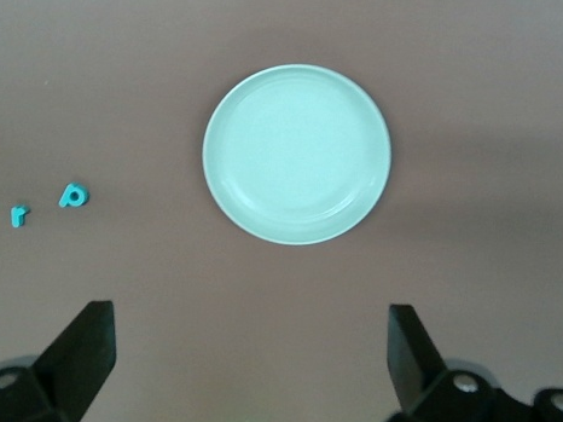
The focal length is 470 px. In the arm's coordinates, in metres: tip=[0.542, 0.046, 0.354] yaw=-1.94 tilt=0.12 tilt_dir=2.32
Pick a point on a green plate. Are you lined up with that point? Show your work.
Green plate: at (299, 145)
Where the gripper would land: (290, 128)
Gap right in the image ≈ 0.009 m
Gap up in the image ≈ -0.019 m
Image right, in the arm's axes = (cos(yaw), sin(yaw)) = (cos(-1.94), sin(-1.94)) = (-0.361, -0.933)
Image up, in the arm's axes = (-sin(yaw), cos(yaw)) = (0.933, -0.361)
Move = gap right · image right + gap up · image up = 0.009 · (-0.361, -0.933) + (-0.019) · (0.933, -0.361) = (-0.021, -0.002) m
Goal = tip + move = (0.542, 0.046) + (-0.021, -0.002) = (0.521, 0.044) m
Length of the move = √((-0.021)² + (-0.002)²) = 0.021 m
Lined up (within 0.02 m)? 0.021 ≥ 0.02, so no
